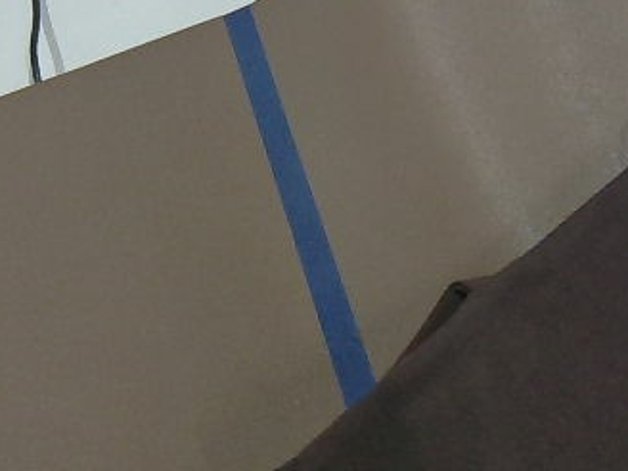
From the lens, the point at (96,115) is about 31 cm away.
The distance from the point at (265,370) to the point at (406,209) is 6 cm.
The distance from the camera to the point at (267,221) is 28 cm.
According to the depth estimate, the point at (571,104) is 27 cm from the camera.
